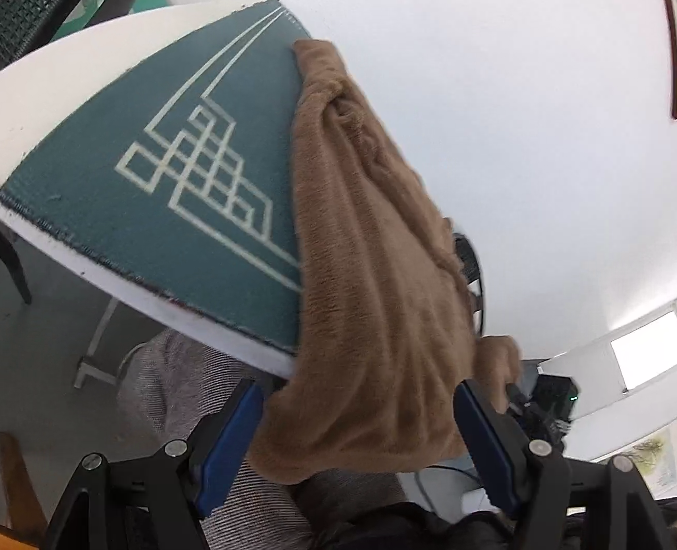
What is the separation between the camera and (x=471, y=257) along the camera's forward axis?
1.18 m

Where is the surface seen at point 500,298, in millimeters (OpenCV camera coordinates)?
(866, 115, 1559)

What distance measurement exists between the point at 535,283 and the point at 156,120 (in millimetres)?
1747

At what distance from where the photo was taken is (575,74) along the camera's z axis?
58.1 centimetres

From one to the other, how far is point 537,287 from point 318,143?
1.68 meters

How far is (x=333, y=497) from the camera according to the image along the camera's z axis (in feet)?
0.95

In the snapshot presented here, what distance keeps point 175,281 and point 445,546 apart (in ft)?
0.88

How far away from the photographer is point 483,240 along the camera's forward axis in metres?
1.18

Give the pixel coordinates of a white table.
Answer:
[54, 86]

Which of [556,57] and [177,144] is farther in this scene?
[556,57]

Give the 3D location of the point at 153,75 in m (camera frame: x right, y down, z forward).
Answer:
(-0.087, -0.093, 0.108)

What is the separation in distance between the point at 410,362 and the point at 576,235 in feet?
4.72

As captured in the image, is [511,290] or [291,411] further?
[511,290]

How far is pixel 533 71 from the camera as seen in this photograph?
2.012 ft

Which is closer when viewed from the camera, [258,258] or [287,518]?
[258,258]

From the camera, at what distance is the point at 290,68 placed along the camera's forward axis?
30.7 centimetres

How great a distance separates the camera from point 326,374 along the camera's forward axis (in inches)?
4.95

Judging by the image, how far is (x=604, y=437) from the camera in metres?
1.84
